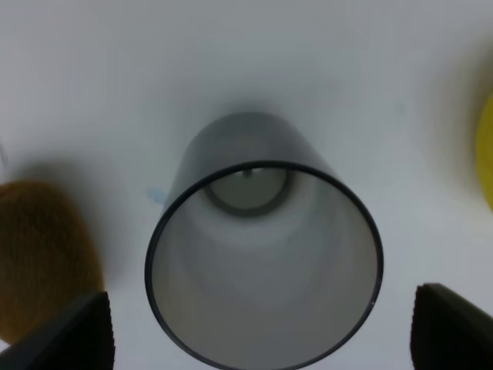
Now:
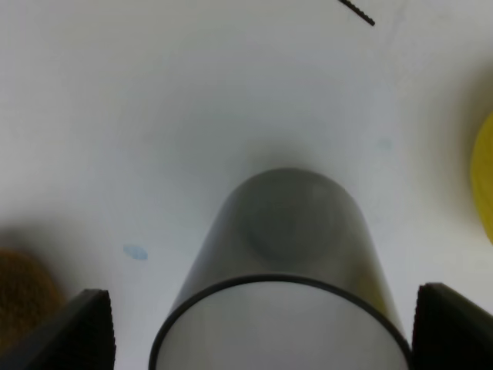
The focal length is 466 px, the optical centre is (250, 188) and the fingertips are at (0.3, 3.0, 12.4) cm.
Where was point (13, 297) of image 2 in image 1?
[46, 222]
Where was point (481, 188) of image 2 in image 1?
[485, 159]
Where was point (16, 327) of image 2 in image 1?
[48, 249]
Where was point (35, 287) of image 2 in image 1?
[66, 216]
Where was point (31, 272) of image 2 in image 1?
[62, 202]
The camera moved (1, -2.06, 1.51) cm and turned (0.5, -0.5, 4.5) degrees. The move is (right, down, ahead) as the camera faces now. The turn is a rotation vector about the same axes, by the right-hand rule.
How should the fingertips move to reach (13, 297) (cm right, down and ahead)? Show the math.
In image 1: (46, 222)
Lens distortion: small
Without the rotation = (46, 222) rotated by (-0.5, 0.5, -4.5) degrees = (54, 242)
Parallax in y = 242 − 297 = -55 px
Pixels from centre = 242 − 188 = 54 px
Depth = (focal length × move down − pixels from centre × move ahead) / parallax = (466 × (-2.06) − 54 × 1.51) / (-55) = (-959.96 − 81.54) / (-55) = -1041.5 / (-55) = 18.9 cm
Right of the camera = (x − centre x) × depth / focal length = (13 − 250) × 18.9 / 466 = -9.6 cm
Down from the camera = (y − centre y) × depth / focal length = (297 − 188) × 18.9 / 466 = 4.4 cm
From the fingertips = (right, down, depth) − fingertips = (-9.6, 4.4, 18.9) − (0.3, 3.0, 12.4) = (-9.9, 1.4, 6.5) cm
Between the fingers? no
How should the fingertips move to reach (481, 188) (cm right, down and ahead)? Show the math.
In image 1: (485, 159)
Lens distortion: small
Without the rotation = (485, 159) rotated by (-0.5, 0.5, -4.5) degrees = (487, 144)
Parallax in y = 144 − 188 = -44 px
Pixels from centre = 144 − 188 = -44 px
Depth = (focal length × move down − pixels from centre × move ahead) / parallax = (466 × (-2.06) − (-44) × 1.51) / (-44) = (-959.96 − (-66.44)) / (-44) = -893.52 / (-44) = 20.3 cm
Right of the camera ≈ 9.9 cm
Down from the camera ≈ 0.0 cm
From the fingertips = (right, down, depth) − fingertips = (9.9, 0.0, 20.3) − (0.3, 3.0, 12.4) = (9.6, -3.0, 7.9) cm
Between the fingers? no
